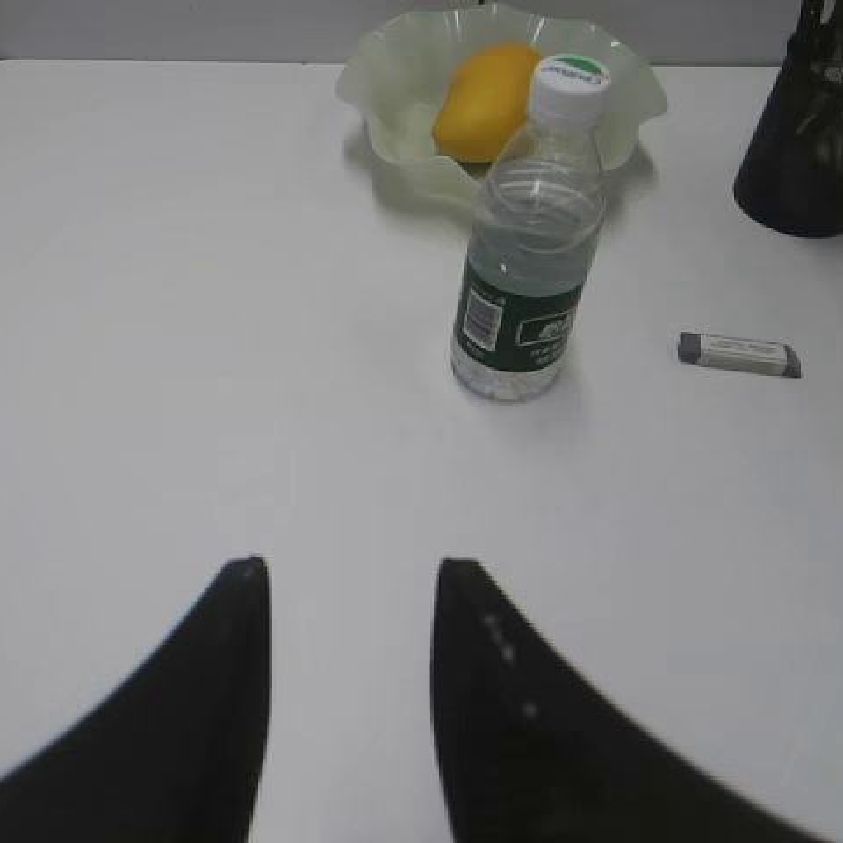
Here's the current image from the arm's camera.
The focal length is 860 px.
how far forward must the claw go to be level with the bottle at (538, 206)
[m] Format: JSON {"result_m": 0.277}
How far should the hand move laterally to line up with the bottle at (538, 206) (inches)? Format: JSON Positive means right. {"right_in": 3.3}
